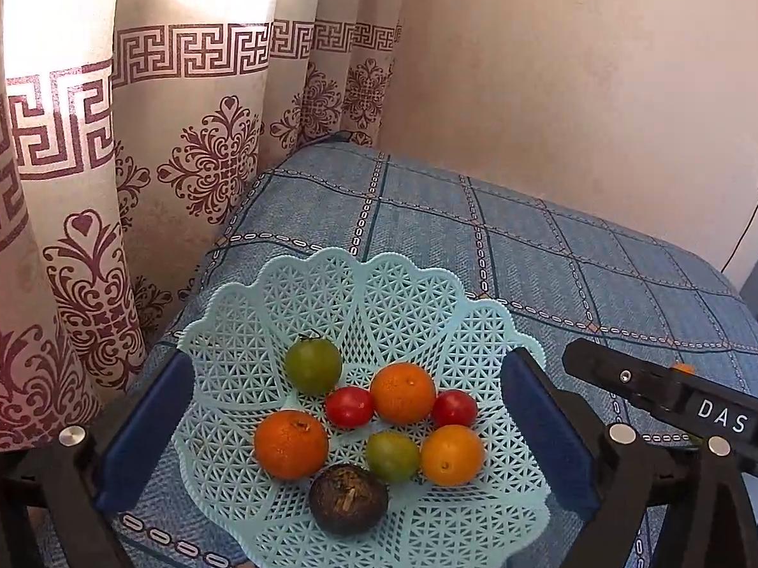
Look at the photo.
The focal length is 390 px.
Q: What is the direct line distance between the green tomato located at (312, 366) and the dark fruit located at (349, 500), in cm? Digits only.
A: 8.4
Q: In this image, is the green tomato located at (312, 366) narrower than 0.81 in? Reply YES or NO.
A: NO
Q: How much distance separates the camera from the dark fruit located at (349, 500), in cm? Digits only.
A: 15.7
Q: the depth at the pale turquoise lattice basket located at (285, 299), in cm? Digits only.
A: 25.3
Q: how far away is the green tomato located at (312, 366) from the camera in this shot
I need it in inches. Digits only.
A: 8.7
